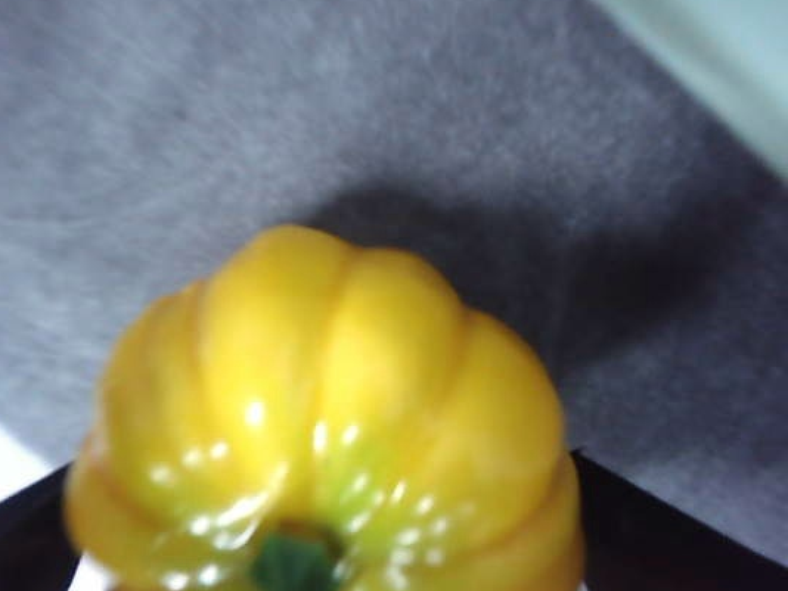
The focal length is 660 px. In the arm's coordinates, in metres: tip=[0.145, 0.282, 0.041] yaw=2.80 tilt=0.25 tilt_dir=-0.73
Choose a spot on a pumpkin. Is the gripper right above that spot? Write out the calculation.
Pumpkin: pixel (331, 410)
Where the gripper would land: (332, 477)
Gap right in the image ≈ 0.007 m
Gap up in the image ≈ 0.029 m
Image right, in the arm's axes = (cos(yaw), sin(yaw)) = (cos(2.80), sin(2.80)) = (-0.942, 0.335)
Image up, in the arm's axes = (-sin(yaw), cos(yaw)) = (-0.335, -0.942)
Move = gap right · image right + gap up · image up = 0.007 · (-0.942, 0.335) + 0.029 · (-0.335, -0.942) = (-0.016, -0.025) m
Goal = tip + move = (0.145, 0.282) + (-0.016, -0.025) = (0.129, 0.257) m
Length of the move = √((-0.016)² + (-0.025)²) = 0.030 m
Lined up (within 0.02 m)? 0.030 ≥ 0.02, so no
